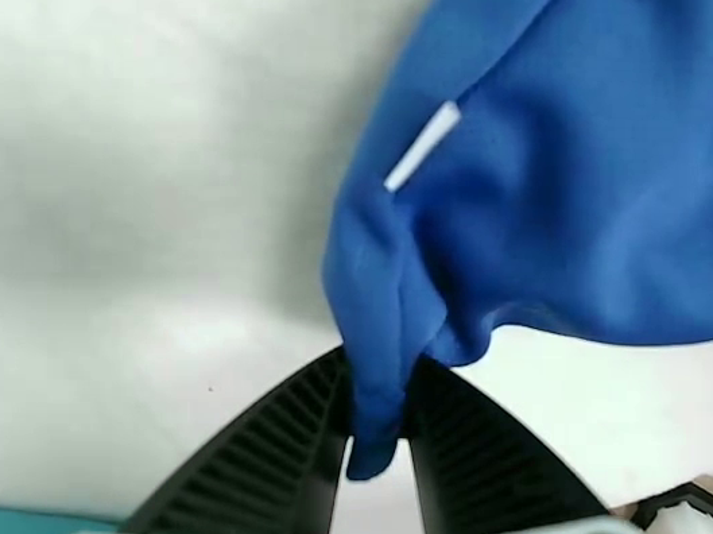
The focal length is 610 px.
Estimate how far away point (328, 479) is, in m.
0.106
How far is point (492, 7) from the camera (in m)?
0.106
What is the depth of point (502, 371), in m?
0.164
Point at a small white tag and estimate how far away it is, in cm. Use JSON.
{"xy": [448, 116], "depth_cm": 11.4}
